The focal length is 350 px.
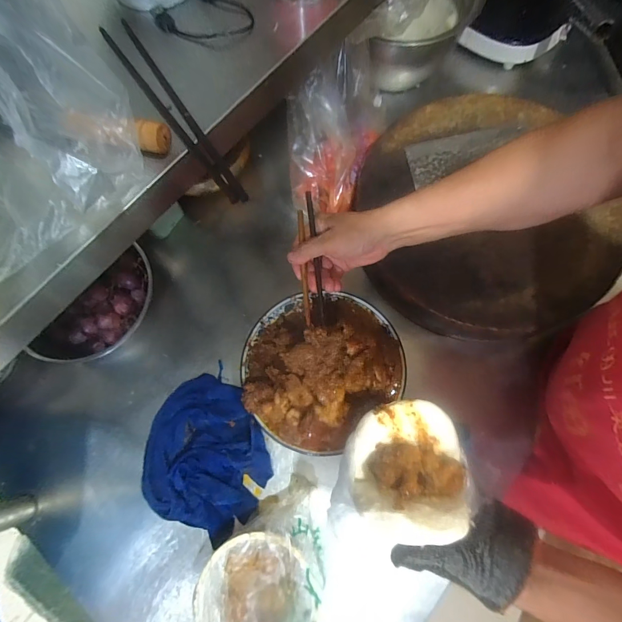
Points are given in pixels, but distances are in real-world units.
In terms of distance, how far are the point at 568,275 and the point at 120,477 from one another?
0.715 metres

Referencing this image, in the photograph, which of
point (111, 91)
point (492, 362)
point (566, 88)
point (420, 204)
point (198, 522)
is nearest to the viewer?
point (111, 91)

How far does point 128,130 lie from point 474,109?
22.41 inches

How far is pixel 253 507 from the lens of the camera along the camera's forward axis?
499 millimetres

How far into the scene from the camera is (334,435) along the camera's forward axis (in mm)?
454

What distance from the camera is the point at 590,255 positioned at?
1.654 ft

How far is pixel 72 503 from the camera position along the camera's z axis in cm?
51.8

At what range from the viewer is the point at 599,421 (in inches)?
12.76

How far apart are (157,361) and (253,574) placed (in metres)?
0.335

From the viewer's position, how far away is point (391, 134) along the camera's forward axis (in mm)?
590

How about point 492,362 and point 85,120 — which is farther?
point 492,362

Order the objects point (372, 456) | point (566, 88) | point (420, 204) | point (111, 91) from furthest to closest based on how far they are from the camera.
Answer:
point (566, 88) → point (420, 204) → point (372, 456) → point (111, 91)

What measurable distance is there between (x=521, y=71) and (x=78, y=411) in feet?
3.387

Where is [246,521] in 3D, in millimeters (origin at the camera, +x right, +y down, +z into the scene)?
(-90, 296, 495)

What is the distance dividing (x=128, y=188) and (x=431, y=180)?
1.499 feet

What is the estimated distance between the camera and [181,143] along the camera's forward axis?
0.316 meters

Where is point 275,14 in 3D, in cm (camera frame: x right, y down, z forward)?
(-3.6, -30.5, 36.2)

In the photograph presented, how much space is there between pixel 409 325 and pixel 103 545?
0.556m

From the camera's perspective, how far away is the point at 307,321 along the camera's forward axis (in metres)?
0.461

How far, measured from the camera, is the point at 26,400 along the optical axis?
56.8cm

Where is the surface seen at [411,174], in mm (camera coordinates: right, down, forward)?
(165, -223, 574)

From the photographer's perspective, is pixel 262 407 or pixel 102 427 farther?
pixel 102 427

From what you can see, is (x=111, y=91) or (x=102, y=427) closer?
(x=111, y=91)
